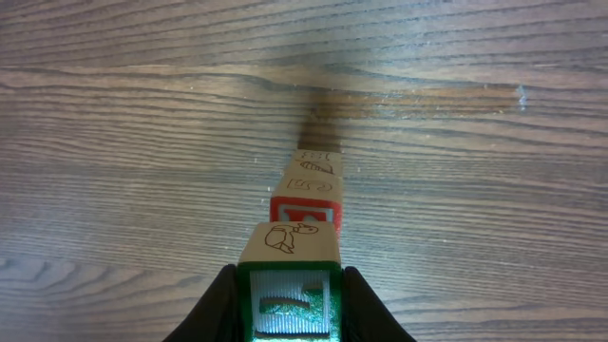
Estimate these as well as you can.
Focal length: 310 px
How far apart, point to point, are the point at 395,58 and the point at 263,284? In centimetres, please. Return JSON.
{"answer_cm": 15.7}
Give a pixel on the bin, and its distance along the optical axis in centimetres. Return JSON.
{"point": null, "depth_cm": null}
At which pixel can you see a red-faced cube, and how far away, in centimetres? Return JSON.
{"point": [307, 214], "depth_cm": 12.7}
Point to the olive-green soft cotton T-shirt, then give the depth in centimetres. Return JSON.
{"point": null, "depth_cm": null}
